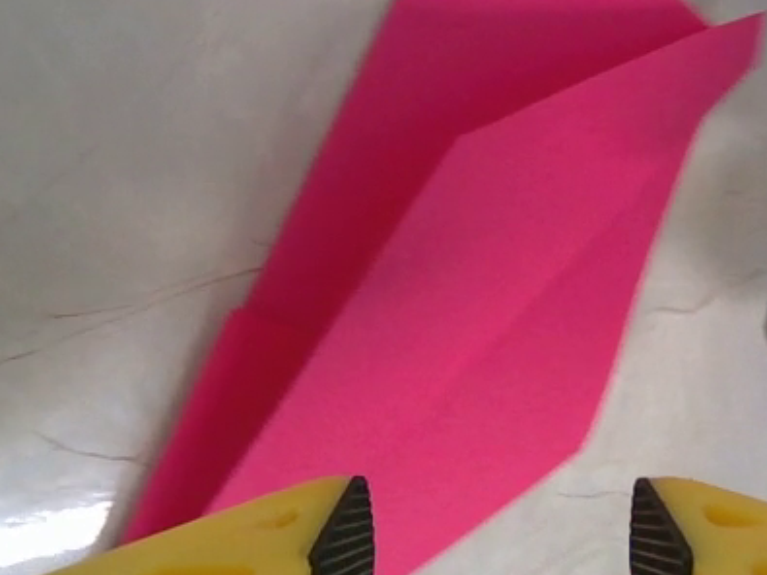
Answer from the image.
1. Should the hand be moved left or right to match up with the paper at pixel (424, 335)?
Left.
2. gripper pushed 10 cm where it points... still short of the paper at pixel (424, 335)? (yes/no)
No.
